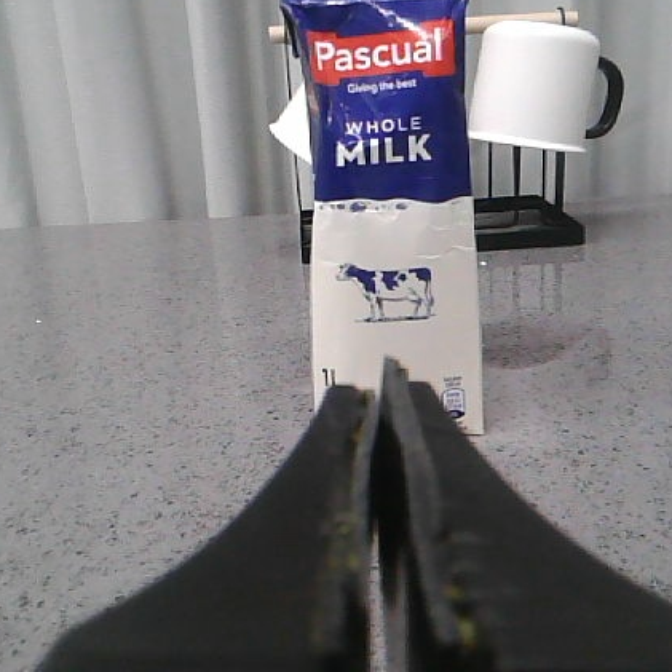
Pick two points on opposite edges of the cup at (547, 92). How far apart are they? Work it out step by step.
True size ≈ 8.6 cm
Endpoints: (540, 147), (557, 25)
Size in pixels = √((557 − 540)² + (147 − 25)²) = 123 px
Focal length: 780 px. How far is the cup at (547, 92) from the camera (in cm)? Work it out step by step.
Distance = focal length × true size ÷ size in pixels = 780 × 8.6 ÷ 123 = 54.5 cm
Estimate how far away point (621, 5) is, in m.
0.757
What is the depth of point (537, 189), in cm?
79.3
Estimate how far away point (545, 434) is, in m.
0.348
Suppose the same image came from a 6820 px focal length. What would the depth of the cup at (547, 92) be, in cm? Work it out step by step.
Distance = focal length × true size ÷ size in pixels = 6820 × 8.6 ÷ 123 = 476.8 cm
